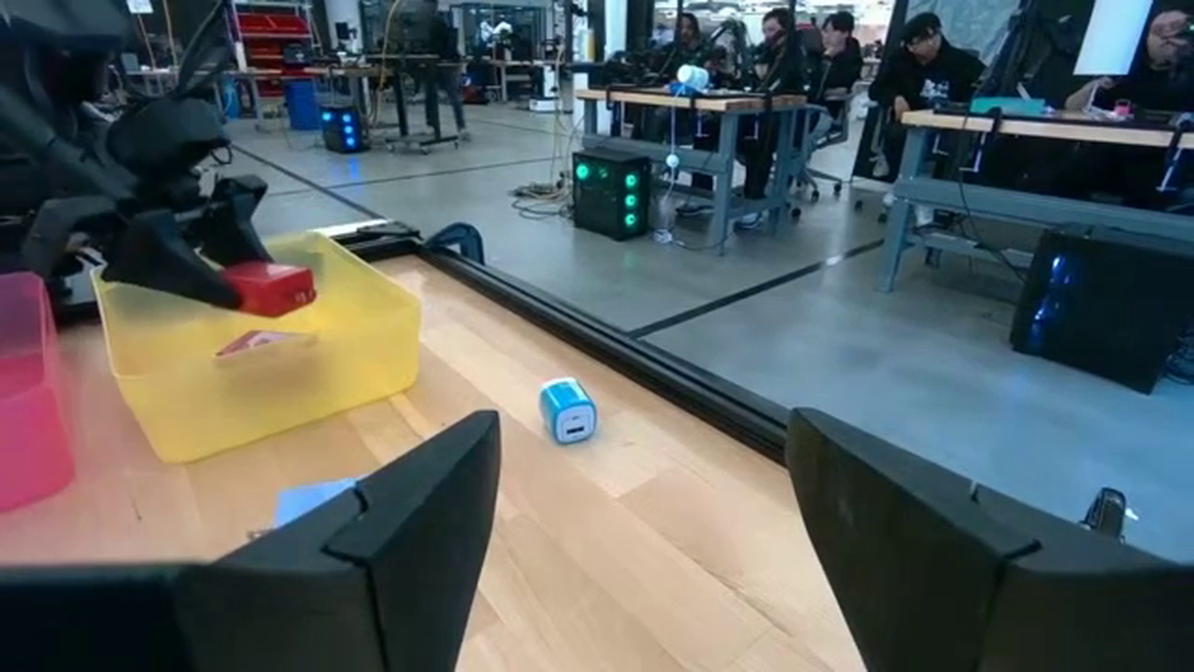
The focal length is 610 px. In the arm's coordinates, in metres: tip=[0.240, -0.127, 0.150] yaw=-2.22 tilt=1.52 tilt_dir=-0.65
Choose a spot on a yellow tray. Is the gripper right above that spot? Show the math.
Yellow tray: at (209, 402)
Going straight down, the gripper lands: below the image
Gap right in the image: about -0.255 m
Gap up in the image: about 0.236 m
Image right, in the arm's axes = (cos(yaw), sin(yaw)) = (cos(-2.22), sin(-2.22)) = (-0.605, -0.797)
Image up, in the arm's axes = (-sin(yaw), cos(yaw)) = (0.797, -0.605)
Move = gap right * image right + gap up * image up = -0.255 * (-0.605, -0.797) + 0.236 * (0.797, -0.605) = (0.342, 0.060) m
New position = tip + move = (0.240, -0.127) + (0.342, 0.060) = (0.582, -0.067) m
Length of the move = sqrt(0.342^2 + 0.060^2) = 0.347 m
Lined up (within 0.02 m)? 0.347 >= 0.02, so no
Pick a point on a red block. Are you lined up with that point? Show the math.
Red block: at (275, 286)
Going straight down, the gripper lands: below the image
Gap right in the image: about -0.237 m
Gap up in the image: about 0.307 m
Image right, in the arm's axes = (cos(yaw), sin(yaw)) = (cos(-2.22), sin(-2.22)) = (-0.605, -0.797)
Image up, in the arm's axes = (-sin(yaw), cos(yaw)) = (0.797, -0.605)
Move = gap right * image right + gap up * image up = -0.237 * (-0.605, -0.797) + 0.307 * (0.797, -0.605) = (0.388, 0.003) m
New position = tip + move = (0.240, -0.127) + (0.388, 0.003) = (0.628, -0.124) m
Length of the move = sqrt(0.388^2 + 0.003^2) = 0.388 m
Lined up (within 0.02 m)? 0.388 >= 0.02, so no
